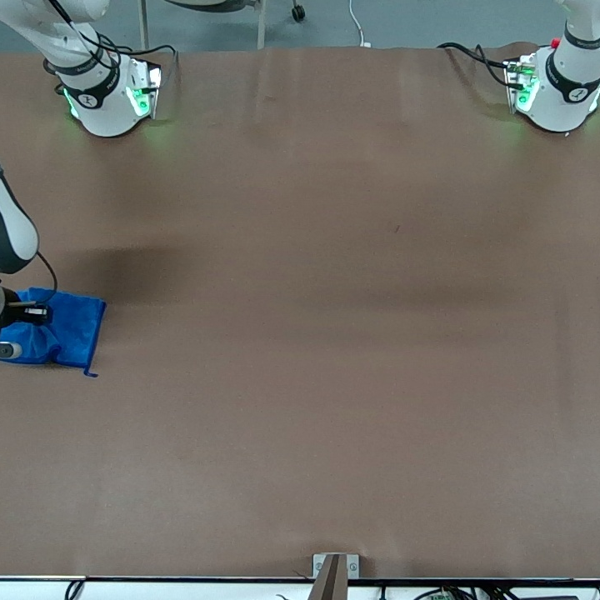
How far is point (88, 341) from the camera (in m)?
1.123
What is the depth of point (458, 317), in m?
1.125
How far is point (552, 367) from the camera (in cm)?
108.4
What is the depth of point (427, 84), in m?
1.345
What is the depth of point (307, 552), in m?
0.978
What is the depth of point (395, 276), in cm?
116.3
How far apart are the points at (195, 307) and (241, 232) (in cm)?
19.7
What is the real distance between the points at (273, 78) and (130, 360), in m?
0.756
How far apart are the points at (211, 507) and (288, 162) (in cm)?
75.9
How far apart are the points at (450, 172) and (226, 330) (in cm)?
62.1
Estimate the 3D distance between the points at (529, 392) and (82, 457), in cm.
87.7
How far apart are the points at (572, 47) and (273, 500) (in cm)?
106.5
